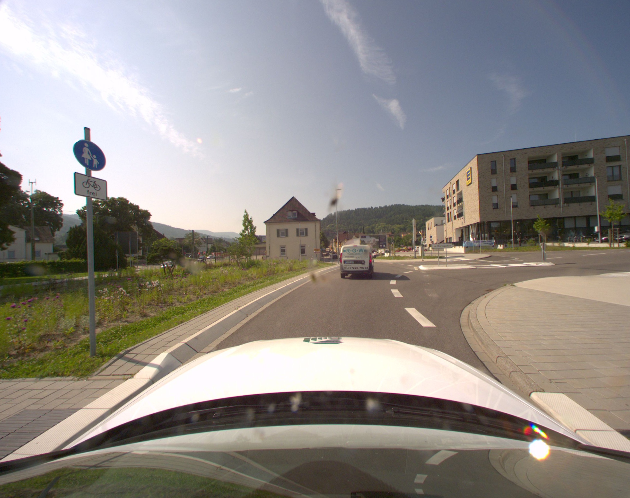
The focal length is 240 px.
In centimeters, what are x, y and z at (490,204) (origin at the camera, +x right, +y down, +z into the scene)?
(3051, -762, 4206)

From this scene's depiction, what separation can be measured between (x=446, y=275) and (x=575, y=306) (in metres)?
8.72

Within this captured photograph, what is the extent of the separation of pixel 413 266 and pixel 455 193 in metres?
43.5

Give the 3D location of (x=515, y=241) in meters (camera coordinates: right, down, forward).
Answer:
(29.62, -0.99, 35.62)

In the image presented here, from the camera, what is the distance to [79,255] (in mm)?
34329

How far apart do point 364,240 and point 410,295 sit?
48514mm

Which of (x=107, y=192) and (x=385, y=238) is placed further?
(x=385, y=238)

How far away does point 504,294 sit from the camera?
23.1 feet

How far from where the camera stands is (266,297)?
726 cm

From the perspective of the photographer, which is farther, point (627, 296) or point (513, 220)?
point (513, 220)

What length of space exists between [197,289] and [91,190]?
7.27m

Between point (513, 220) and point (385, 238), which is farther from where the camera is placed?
point (385, 238)

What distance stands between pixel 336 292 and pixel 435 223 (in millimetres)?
81157

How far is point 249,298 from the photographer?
6758mm

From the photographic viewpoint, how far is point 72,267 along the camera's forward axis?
32.4 m

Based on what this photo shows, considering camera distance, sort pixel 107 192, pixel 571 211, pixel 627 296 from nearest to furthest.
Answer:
pixel 107 192 < pixel 627 296 < pixel 571 211

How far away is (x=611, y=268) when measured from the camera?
13556mm

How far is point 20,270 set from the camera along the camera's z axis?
90.0 feet

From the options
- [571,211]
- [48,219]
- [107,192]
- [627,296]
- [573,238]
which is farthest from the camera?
[48,219]

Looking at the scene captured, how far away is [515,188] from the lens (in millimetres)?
41174

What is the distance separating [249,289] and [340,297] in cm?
396

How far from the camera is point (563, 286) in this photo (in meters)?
8.03

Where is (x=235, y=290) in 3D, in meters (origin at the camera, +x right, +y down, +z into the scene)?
(-3.46, 1.74, 9.74)
